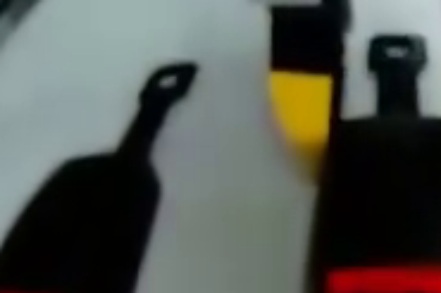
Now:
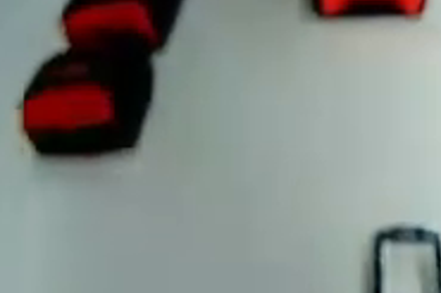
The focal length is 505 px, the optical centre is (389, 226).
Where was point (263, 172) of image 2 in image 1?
out of view
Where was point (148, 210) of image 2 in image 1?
out of view
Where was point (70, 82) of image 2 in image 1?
out of view
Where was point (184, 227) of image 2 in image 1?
out of view
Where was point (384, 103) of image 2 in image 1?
out of view
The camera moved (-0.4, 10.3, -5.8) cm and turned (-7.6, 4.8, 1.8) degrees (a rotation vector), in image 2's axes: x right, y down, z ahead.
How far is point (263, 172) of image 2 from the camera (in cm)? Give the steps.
In image 1: out of view, so can't triangulate
Depth: about 17.9 cm
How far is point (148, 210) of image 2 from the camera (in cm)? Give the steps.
In image 1: out of view, so can't triangulate
Depth: about 16.9 cm
